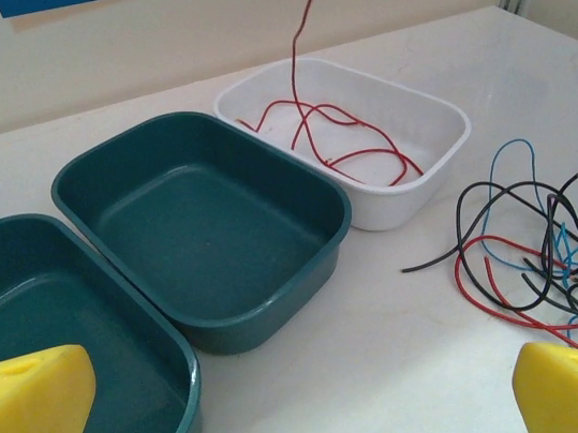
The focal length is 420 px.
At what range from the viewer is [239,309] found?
0.334 metres

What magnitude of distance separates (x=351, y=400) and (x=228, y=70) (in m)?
0.507

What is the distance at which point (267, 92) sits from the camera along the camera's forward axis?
0.502 meters

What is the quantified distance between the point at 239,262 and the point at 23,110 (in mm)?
389

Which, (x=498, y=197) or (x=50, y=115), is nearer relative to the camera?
(x=498, y=197)

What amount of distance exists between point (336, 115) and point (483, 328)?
11.90 inches

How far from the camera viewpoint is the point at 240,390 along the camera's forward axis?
29.1cm

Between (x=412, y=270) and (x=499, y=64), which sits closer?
(x=412, y=270)

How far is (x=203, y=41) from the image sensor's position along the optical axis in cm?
58.8

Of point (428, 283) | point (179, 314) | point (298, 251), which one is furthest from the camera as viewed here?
point (298, 251)

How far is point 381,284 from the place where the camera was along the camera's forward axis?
0.346 m

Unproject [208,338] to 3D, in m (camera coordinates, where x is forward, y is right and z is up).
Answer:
(0.271, -0.051, -0.078)

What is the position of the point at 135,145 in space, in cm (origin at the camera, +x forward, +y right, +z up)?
(41.5, -15.1, 7.0)

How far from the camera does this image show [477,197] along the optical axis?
0.409 metres

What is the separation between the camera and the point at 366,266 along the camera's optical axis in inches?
14.16

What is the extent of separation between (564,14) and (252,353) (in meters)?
0.783

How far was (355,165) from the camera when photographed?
450 millimetres

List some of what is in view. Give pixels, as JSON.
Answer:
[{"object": "red cable", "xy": [294, 44]}]
